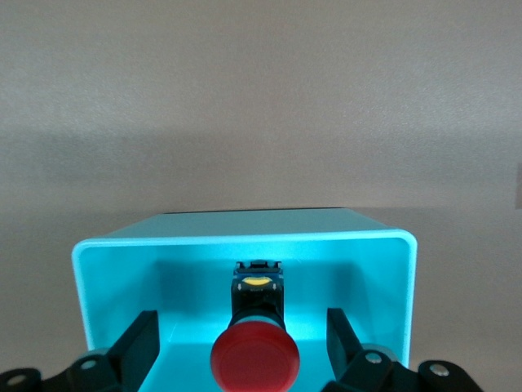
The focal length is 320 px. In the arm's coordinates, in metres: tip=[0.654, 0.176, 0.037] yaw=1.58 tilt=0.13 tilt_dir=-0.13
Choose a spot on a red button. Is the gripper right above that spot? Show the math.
Red button: pixel (254, 360)
Going straight down, the gripper lands at: (243, 319)
Gap right in the picture: about 0.007 m
Gap up in the picture: about 0.003 m
Picture right, in the arm's axes = (cos(yaw), sin(yaw)) = (cos(1.58), sin(1.58)) = (-0.009, 1.000)
Picture up, in the arm's axes = (-sin(yaw), cos(yaw)) = (-1.000, -0.009)
Move = gap right * picture right + gap up * picture up = 0.007 * (-0.009, 1.000) + 0.003 * (-1.000, -0.009) = (-0.003, 0.007) m
New position = tip + move = (0.654, 0.176) + (-0.003, 0.007) = (0.651, 0.183) m
Distance to move = sqrt((-0.003)^2 + 0.007^2) = 0.008 m
Lined up (within 0.02 m)? 0.008 < 0.02, so yes
